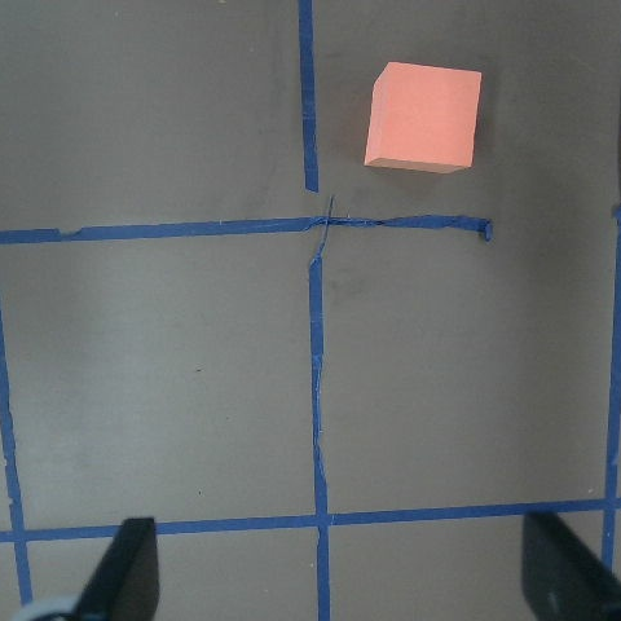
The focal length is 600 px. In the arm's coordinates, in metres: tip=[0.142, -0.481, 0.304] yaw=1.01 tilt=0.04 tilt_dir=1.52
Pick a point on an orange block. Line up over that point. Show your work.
Orange block: at (424, 106)
Spot straight below the gripper: (297, 354)
Offset right in the picture ≈ 0.082 m
Offset up in the picture ≈ 0.167 m
Picture right, in the arm's axes = (cos(yaw), sin(yaw)) = (cos(1.01), sin(1.01)) = (0.532, 0.847)
Picture up, in the arm's axes = (-sin(yaw), cos(yaw)) = (-0.847, 0.532)
Move = offset right × picture right + offset up × picture up = 0.082 × (0.532, 0.847) + 0.167 × (-0.847, 0.532) = (-0.098, 0.158) m
Goal = tip + move = (0.142, -0.481) + (-0.098, 0.158) = (0.044, -0.323) m
Distance to move = √((-0.098)² + 0.158²) = 0.186 m
Lined up before moving (within 0.02 m)? 0.186 ≥ 0.02, so no
